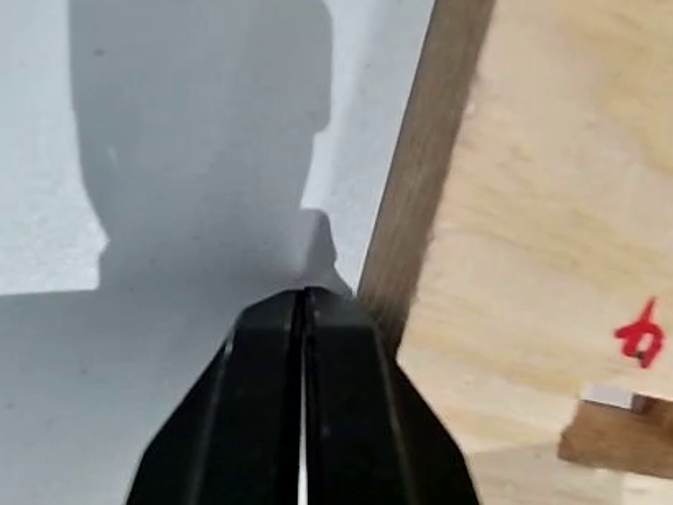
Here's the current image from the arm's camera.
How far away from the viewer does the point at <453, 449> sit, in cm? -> 6.4 cm
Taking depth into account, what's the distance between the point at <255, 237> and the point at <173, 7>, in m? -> 0.042 m
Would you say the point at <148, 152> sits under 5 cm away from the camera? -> Nope
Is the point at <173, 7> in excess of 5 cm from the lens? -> Yep
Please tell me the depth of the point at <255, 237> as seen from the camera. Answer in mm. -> 94 mm
